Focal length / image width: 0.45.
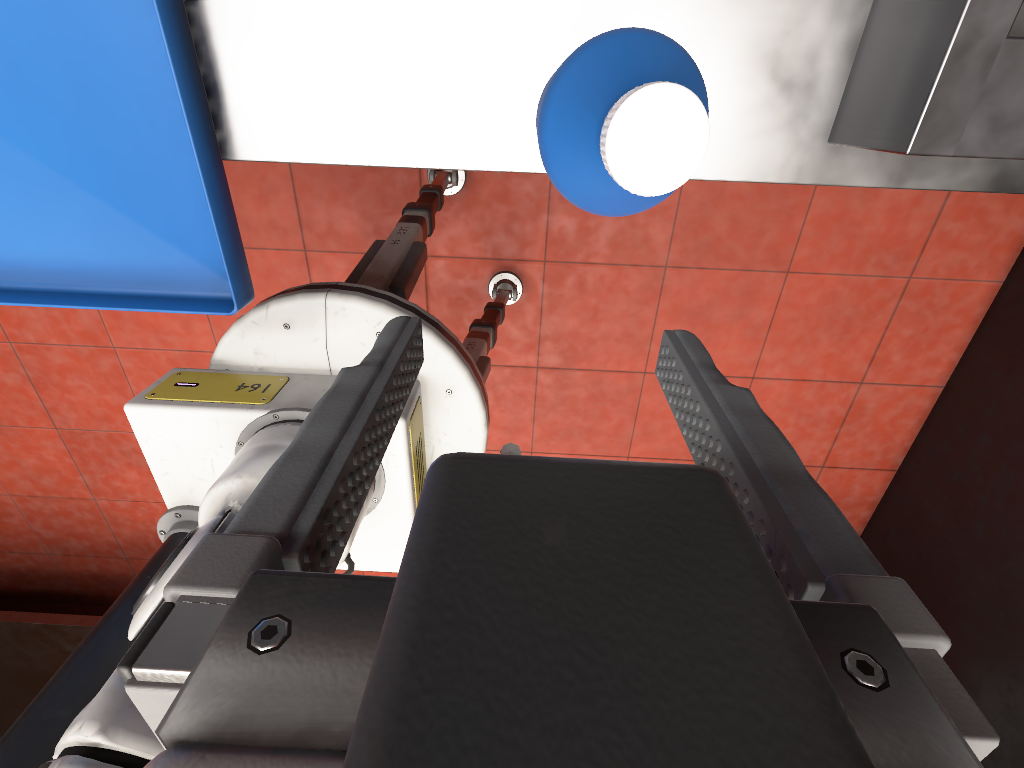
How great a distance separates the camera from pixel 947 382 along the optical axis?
147.0cm

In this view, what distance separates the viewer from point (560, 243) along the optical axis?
130.5cm

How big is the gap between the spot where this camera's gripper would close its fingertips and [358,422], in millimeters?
76

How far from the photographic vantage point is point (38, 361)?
5.090 ft

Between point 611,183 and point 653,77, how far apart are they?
4.4 centimetres

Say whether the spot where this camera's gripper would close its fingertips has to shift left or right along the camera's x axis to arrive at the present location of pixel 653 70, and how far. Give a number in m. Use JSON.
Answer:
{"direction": "right", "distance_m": 0.051}

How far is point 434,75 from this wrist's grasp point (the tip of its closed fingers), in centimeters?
29.3

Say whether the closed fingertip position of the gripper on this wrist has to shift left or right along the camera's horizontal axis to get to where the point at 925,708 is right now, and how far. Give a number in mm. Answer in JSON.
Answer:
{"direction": "right", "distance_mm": 34}

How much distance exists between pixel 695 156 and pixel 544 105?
96 mm

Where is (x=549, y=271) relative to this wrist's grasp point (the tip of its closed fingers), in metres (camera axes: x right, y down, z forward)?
(0.094, -0.298, 1.176)

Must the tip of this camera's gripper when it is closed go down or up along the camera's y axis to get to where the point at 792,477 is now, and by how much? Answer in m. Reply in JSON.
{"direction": "down", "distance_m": 0.032}

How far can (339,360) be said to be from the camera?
0.521 m

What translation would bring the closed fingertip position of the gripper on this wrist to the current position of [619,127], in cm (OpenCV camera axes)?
(2.9, -8.0, 0.8)

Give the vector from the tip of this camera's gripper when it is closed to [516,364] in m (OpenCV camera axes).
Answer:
(0.004, -0.047, 1.327)

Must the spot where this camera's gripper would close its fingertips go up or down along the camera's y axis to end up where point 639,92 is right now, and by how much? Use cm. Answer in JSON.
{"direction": "up", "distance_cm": 8.9}

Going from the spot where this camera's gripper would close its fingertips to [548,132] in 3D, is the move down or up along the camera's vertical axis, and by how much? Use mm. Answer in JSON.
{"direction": "up", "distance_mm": 110}

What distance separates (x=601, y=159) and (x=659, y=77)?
0.049 metres

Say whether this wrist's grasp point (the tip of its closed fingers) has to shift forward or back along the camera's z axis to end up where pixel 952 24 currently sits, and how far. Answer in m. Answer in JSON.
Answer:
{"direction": "forward", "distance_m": 0.096}

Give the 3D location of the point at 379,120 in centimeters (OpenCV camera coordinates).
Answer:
(-10.2, -20.2, 37.3)

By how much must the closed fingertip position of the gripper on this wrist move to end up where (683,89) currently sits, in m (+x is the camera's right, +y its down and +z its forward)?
(0.050, -0.089, 0.002)
